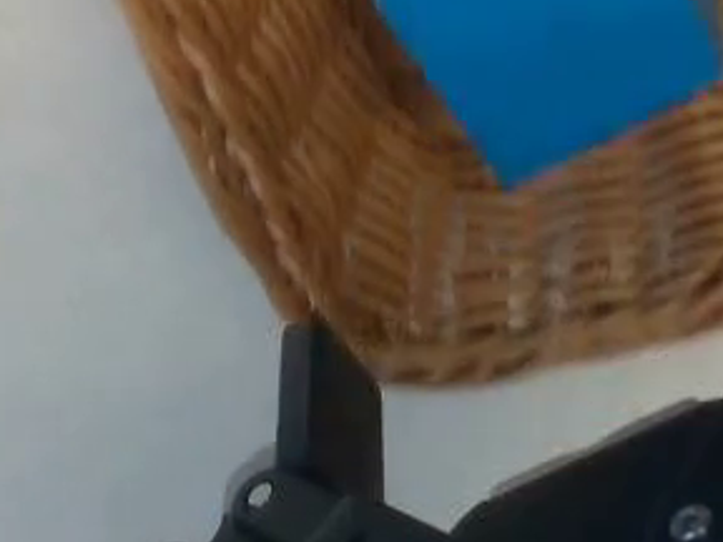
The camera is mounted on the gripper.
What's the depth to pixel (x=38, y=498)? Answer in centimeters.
45.9 centimeters
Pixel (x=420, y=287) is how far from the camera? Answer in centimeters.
35.3 centimeters
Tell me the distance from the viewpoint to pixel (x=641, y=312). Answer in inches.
13.1 inches
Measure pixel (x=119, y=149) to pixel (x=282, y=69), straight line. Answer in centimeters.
7.6 centimeters
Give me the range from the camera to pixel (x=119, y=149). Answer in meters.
0.390 meters
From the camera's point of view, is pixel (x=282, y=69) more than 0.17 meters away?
yes
